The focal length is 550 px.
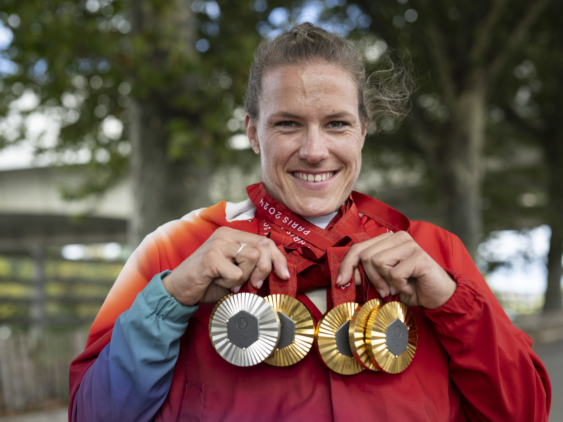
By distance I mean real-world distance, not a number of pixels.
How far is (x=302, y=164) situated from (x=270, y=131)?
142mm

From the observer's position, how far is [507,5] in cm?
1040

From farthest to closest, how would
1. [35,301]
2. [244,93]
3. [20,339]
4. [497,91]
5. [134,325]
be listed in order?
[497,91] → [35,301] → [20,339] → [244,93] → [134,325]

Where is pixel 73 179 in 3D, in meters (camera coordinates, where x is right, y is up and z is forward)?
(-5.73, 0.87, 15.24)

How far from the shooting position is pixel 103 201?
506 inches

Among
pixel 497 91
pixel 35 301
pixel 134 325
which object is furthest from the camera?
pixel 497 91

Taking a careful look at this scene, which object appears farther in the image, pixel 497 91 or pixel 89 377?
pixel 497 91

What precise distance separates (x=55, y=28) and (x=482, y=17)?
23.2ft

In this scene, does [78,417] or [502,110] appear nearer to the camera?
[78,417]

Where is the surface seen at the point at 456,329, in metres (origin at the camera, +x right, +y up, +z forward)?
(0.47, -0.32, 1.49)

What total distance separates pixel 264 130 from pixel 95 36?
14.1 ft

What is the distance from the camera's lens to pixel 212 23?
8389 millimetres

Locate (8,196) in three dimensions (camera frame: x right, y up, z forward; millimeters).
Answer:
(-9075, 469, 18385)

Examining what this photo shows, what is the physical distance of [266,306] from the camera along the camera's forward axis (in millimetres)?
1453

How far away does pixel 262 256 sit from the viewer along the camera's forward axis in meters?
1.45

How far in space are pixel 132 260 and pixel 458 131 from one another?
880 centimetres

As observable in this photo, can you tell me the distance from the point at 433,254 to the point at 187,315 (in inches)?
31.6

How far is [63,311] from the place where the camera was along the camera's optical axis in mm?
11740

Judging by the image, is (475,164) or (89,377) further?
(475,164)

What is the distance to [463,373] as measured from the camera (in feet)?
5.07

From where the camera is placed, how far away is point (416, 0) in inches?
385

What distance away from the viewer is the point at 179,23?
5.73 meters

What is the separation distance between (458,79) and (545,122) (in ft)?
24.0
